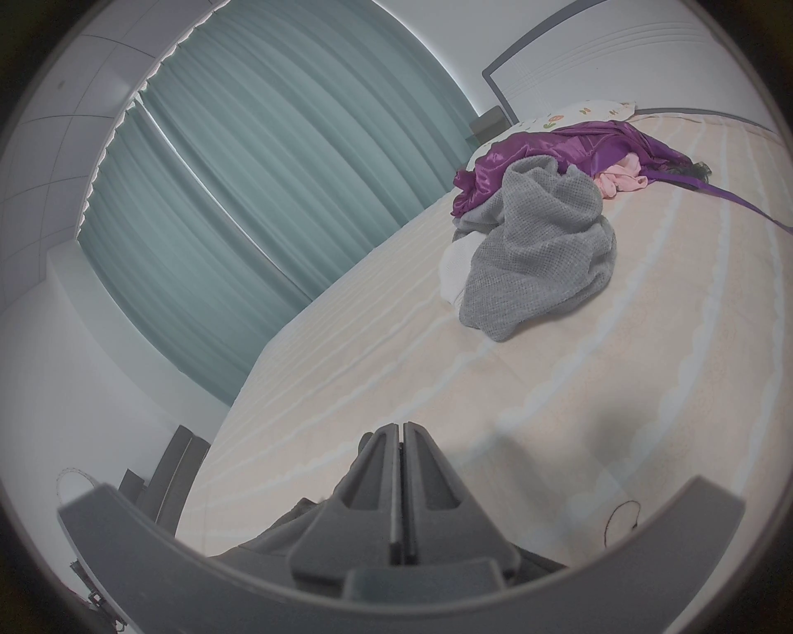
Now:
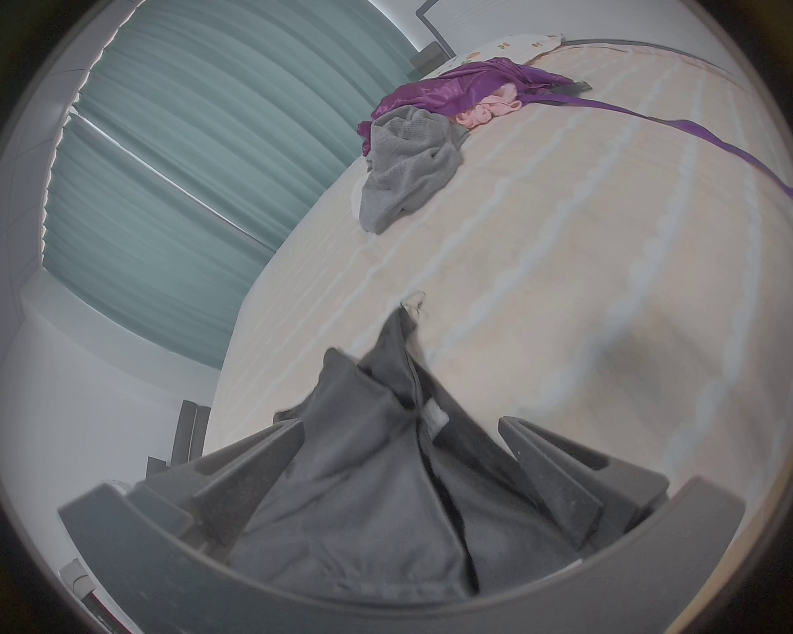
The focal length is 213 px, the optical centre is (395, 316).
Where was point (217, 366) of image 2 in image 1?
[225, 401]
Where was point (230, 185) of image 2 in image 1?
[276, 221]
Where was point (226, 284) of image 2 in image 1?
[251, 320]
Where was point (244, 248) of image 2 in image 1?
[277, 289]
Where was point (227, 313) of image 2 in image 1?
[245, 349]
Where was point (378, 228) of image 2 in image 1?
[509, 333]
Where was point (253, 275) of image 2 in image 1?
[280, 318]
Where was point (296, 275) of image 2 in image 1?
[337, 350]
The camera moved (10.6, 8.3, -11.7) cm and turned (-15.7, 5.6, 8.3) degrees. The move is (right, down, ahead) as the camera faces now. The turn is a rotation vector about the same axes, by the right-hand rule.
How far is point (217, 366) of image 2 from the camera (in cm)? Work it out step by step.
Match in image 1: (225, 401)
Lens distortion: too large to triangulate
Depth by eye ≈ 197.9 cm
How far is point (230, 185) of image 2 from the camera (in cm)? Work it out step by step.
Match in image 1: (276, 221)
Lens distortion: too large to triangulate
Depth by eye ≈ 98.2 cm
